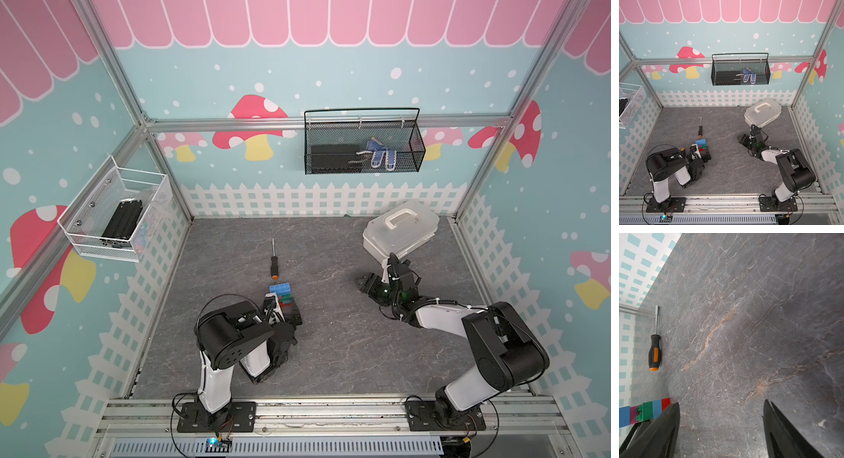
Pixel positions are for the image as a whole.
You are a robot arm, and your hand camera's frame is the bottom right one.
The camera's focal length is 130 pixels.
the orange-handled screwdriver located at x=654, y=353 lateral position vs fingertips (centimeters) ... 18.2 to the left
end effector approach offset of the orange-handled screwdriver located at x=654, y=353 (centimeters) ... 23.5
